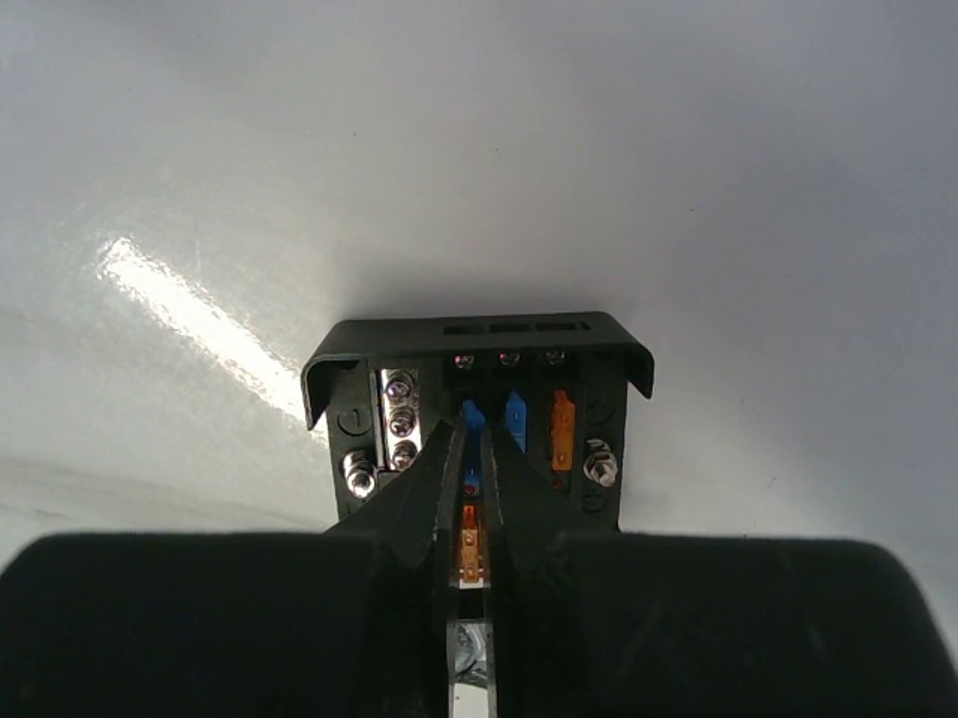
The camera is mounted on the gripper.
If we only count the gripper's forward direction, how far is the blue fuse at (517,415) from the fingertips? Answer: About 0.7 centimeters.
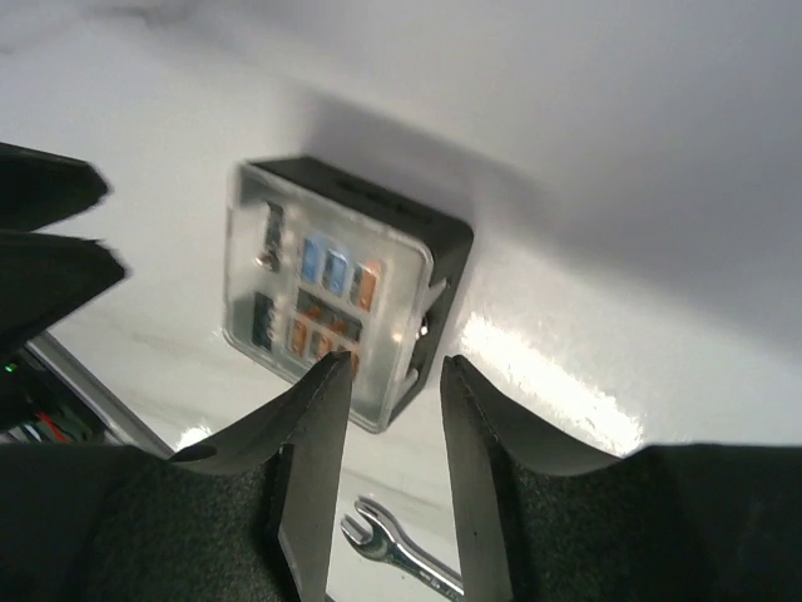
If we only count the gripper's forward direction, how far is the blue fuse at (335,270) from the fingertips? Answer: About 4.1 centimeters.
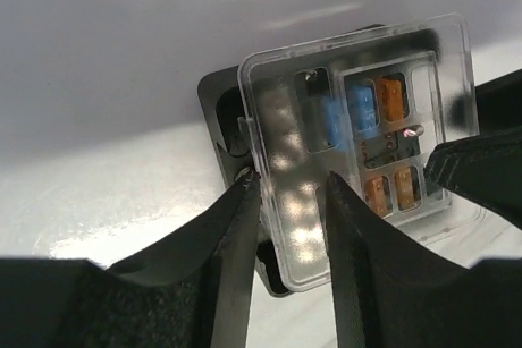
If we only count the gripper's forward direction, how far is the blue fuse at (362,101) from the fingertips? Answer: About 2.3 centimeters.
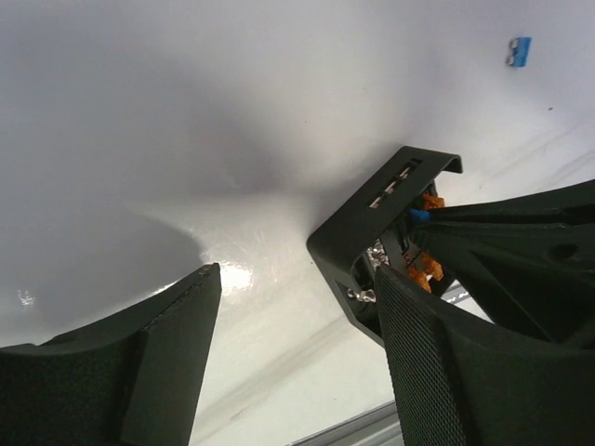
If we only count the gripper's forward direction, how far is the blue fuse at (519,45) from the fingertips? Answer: About 16.7 centimeters.
